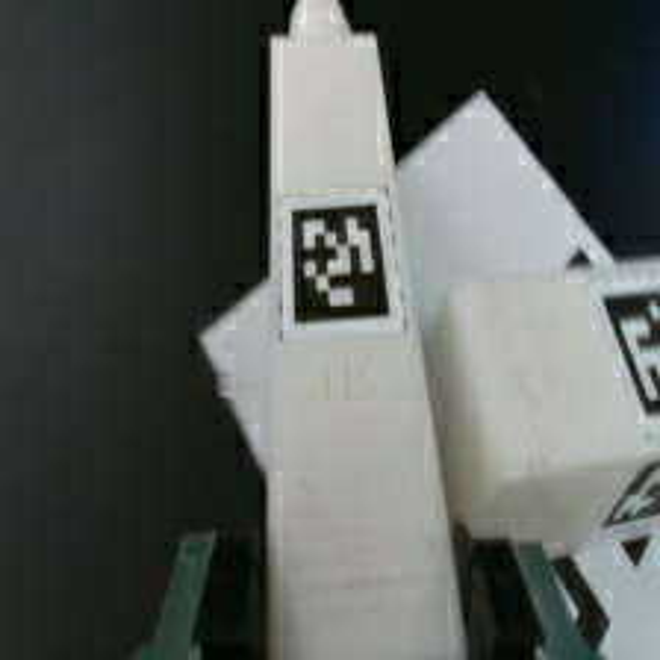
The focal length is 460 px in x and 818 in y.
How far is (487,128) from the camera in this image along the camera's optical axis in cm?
18.7

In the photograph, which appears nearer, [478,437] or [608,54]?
[478,437]

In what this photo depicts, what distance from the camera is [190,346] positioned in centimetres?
13.4

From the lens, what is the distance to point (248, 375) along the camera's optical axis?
13.2cm

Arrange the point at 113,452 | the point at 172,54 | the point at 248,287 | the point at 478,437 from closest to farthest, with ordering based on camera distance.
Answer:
the point at 478,437 → the point at 113,452 → the point at 248,287 → the point at 172,54

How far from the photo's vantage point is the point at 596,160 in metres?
0.19

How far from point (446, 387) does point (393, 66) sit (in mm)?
114

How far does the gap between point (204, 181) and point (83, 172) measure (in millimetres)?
38

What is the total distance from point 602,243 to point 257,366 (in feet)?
0.42

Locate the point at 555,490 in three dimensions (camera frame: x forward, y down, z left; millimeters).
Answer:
(101, 20, -48)

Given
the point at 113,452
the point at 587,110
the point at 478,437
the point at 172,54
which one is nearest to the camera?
the point at 478,437

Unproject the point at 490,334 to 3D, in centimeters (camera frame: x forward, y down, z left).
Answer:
(10.7, 0.1, -3.6)

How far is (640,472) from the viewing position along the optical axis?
104mm

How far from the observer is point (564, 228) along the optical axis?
0.563 feet

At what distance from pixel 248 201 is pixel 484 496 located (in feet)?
0.32

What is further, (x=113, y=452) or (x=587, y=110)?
(x=587, y=110)

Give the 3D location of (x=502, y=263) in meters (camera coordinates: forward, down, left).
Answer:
(0.161, -0.012, -0.058)

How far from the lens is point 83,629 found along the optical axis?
10.4 centimetres

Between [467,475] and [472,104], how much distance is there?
11.9 centimetres

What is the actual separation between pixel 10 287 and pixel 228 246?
2.41 inches

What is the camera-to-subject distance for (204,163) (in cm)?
16.1

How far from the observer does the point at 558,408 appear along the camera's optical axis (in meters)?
0.10

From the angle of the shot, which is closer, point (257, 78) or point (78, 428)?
point (78, 428)
